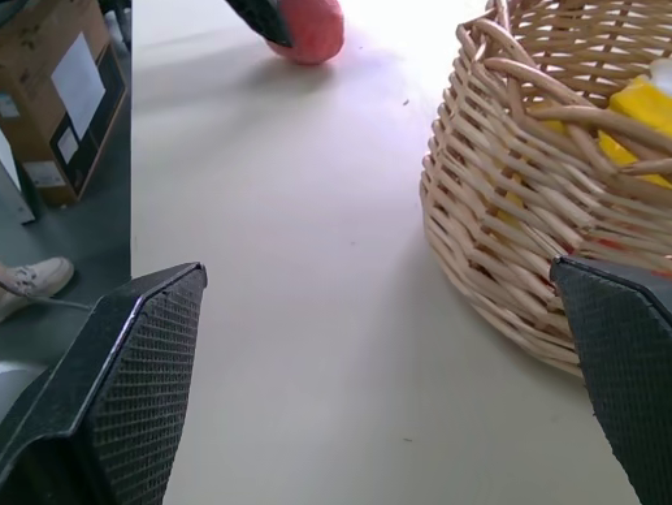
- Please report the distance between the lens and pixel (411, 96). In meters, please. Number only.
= 0.360
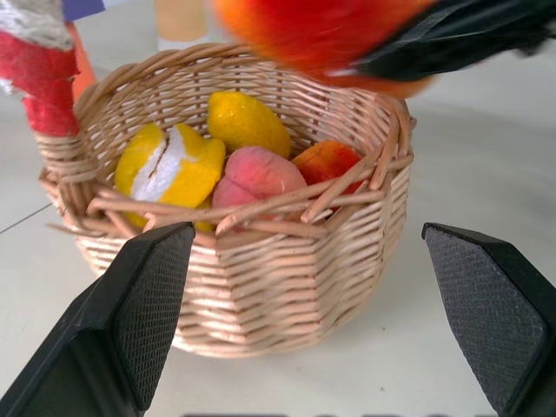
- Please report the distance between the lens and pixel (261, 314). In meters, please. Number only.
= 0.159
